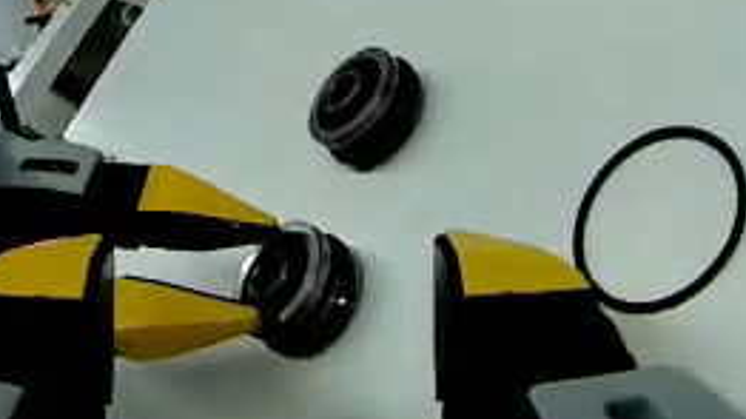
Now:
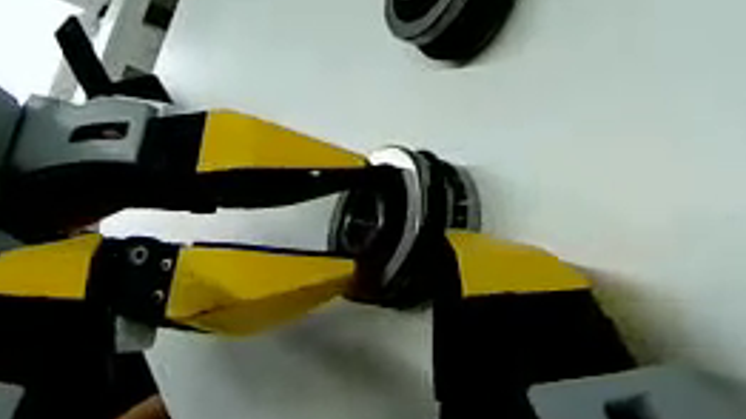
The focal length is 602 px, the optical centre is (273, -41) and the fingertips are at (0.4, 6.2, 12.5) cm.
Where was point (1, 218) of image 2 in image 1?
out of view
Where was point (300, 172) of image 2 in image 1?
[224, 223]
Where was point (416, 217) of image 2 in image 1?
[312, 276]
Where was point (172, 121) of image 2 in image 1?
[117, 167]
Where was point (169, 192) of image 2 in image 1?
[111, 231]
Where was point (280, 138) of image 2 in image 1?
[210, 194]
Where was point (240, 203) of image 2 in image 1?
[164, 244]
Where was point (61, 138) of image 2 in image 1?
[11, 165]
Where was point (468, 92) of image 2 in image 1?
[364, 192]
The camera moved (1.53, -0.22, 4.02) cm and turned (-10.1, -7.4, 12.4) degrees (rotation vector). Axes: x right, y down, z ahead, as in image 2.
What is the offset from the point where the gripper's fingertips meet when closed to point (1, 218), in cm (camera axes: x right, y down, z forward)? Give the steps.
Same point in image 1: out of view, so can't triangulate
Depth by eye ≈ 17.4 cm
Right of the camera ≈ -9.1 cm
Down from the camera ≈ 8.7 cm
Offset = (right, down, depth) - fingertips = (-9.1, 8.7, 17.4) - (0.4, 6.2, 12.5) = (-9.5, 2.5, 4.9) cm
Between the fingers? no
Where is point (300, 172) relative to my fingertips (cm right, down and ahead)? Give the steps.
Same point in image 1: (224, 223)
Lens distortion: too large to triangulate
Depth by eye ≈ 14.7 cm
Right of the camera ≈ 0.7 cm
Down from the camera ≈ 5.4 cm
Offset = (right, down, depth) - fingertips = (0.7, 5.4, 14.7) - (0.4, 6.2, 12.5) = (0.3, -0.8, 2.2) cm
Between the fingers? no
